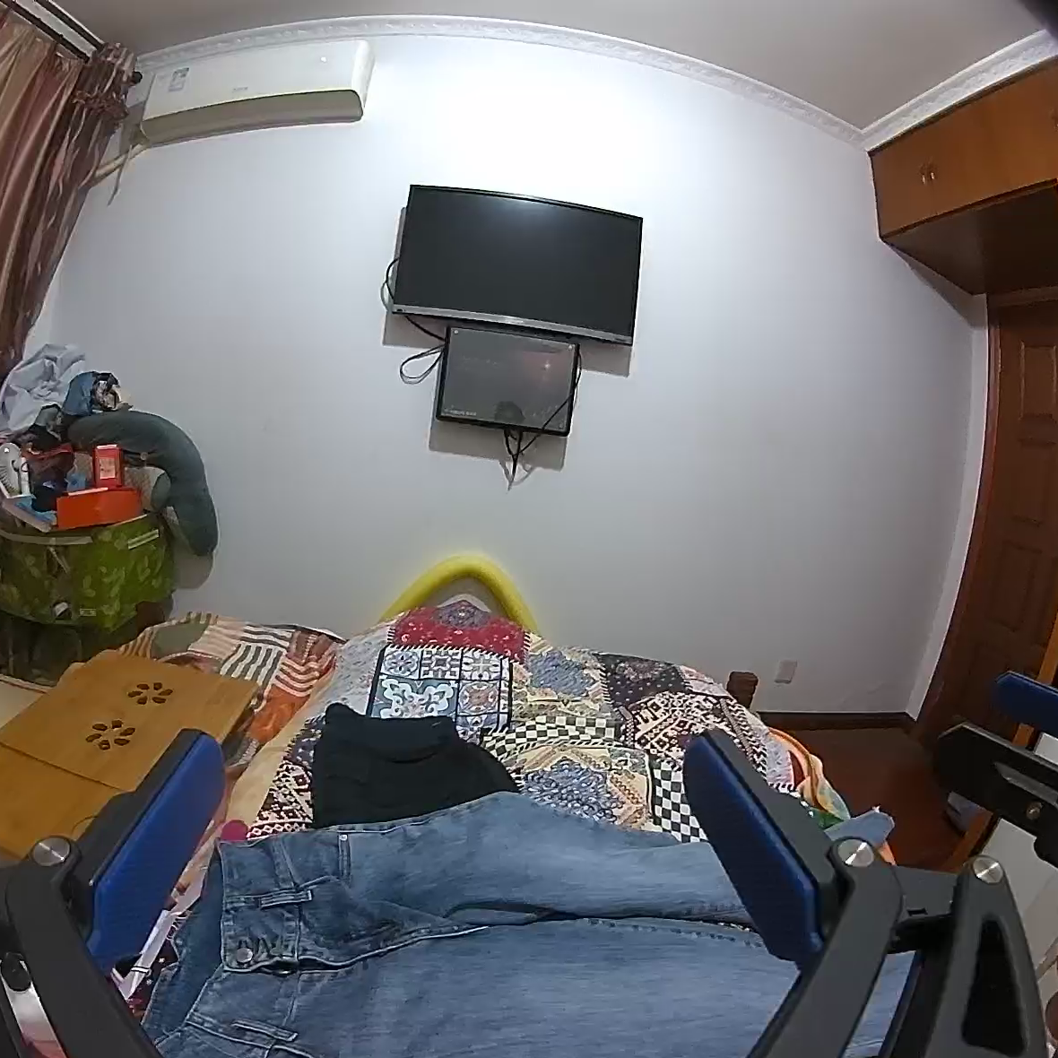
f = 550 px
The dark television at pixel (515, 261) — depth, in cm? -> 141.9 cm.
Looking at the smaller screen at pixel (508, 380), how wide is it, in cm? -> 39.8 cm.
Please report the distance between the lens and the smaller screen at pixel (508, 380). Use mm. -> 1514 mm.
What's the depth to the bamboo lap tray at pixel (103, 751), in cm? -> 61.6 cm.
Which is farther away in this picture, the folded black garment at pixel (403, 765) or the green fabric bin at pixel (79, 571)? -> The green fabric bin.
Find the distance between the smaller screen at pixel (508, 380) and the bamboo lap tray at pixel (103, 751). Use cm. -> 136.6 cm.
